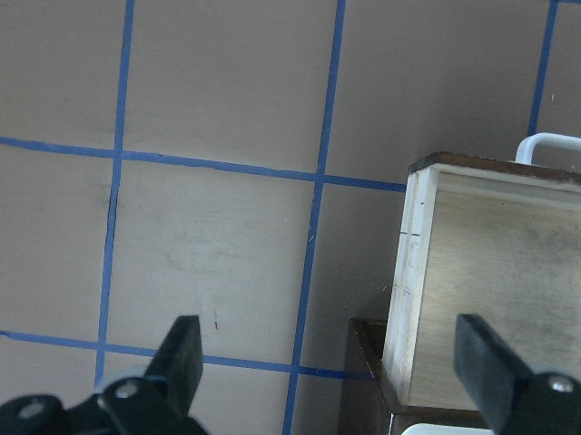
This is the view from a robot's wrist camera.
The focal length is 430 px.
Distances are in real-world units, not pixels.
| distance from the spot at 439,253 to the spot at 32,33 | 51.0 cm |
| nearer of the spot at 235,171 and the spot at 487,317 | the spot at 487,317 |
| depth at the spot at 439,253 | 38.7 cm |
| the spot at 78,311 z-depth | 51.6 cm |
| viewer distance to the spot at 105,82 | 49.2 cm |
